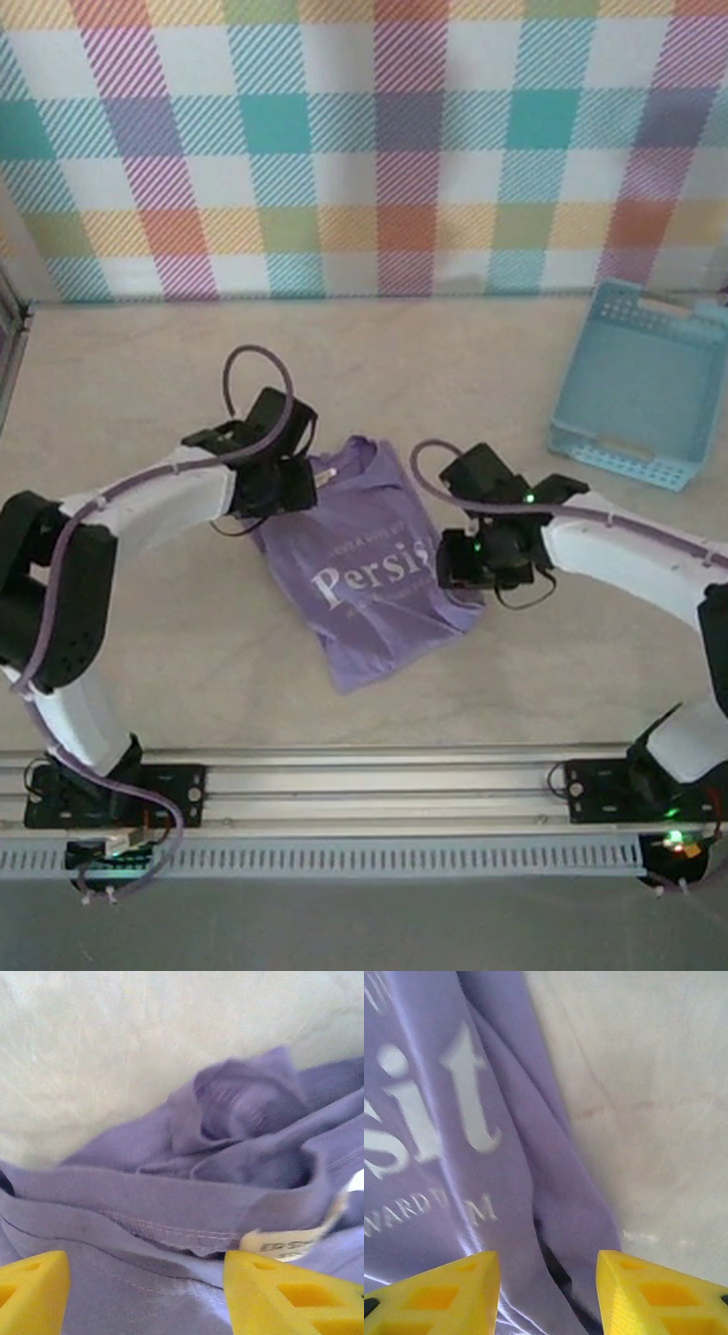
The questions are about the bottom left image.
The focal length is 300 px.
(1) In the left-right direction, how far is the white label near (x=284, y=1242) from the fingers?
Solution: Should be 4.2 cm to the right.
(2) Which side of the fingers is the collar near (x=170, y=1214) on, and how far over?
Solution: That's 0.8 cm to the right.
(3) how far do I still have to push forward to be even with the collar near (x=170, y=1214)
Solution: Still 0.9 cm.
